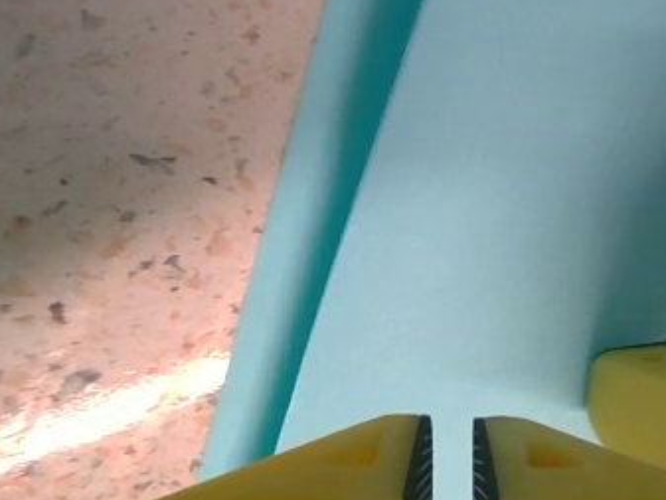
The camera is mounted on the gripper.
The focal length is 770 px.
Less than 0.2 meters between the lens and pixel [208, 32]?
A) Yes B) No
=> A) Yes
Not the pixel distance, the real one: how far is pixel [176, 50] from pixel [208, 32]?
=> 0.006 meters.
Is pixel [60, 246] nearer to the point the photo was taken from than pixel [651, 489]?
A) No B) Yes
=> A) No
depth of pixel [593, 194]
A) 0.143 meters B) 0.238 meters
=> A) 0.143 meters
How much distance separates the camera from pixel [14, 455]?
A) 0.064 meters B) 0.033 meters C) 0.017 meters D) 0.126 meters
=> D) 0.126 meters
